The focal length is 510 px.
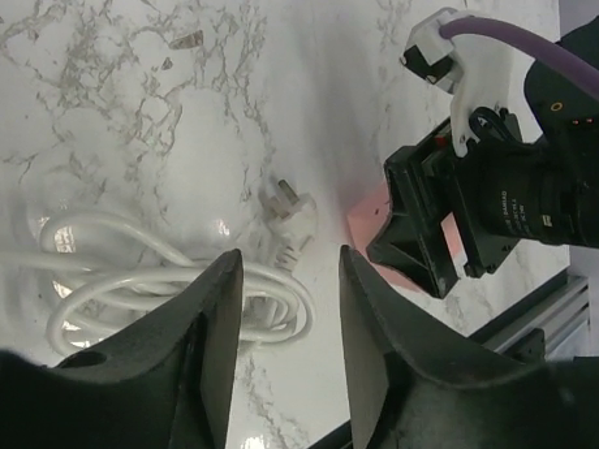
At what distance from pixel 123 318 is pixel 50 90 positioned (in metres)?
0.126

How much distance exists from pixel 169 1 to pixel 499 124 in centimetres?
20.8

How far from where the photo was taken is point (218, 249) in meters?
0.328

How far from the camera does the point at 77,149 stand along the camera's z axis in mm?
261

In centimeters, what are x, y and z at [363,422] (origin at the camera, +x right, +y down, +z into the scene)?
(1.3, 4.1, 10.7)

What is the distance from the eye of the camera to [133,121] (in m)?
0.281

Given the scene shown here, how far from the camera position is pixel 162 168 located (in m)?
0.296

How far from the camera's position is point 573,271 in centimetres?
84.8

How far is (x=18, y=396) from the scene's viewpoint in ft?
0.126

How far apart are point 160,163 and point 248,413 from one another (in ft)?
0.589

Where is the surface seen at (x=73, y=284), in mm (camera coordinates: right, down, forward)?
(-117, 31, 263)

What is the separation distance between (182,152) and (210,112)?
3.3cm

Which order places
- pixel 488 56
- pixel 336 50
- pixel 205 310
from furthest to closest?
pixel 336 50
pixel 488 56
pixel 205 310

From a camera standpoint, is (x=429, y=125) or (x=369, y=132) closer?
(x=369, y=132)

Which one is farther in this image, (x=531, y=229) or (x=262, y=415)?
(x=262, y=415)

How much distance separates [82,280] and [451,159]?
8.26 inches

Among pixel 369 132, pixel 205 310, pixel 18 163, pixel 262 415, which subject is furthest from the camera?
pixel 369 132

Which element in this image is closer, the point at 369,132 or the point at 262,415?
the point at 262,415

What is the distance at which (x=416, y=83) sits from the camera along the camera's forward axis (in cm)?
47.1

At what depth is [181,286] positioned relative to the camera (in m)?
0.279

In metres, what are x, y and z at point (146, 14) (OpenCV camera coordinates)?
(-0.088, -0.120, 0.283)

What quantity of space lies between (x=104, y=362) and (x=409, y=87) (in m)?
0.439

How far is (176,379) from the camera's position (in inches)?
2.86
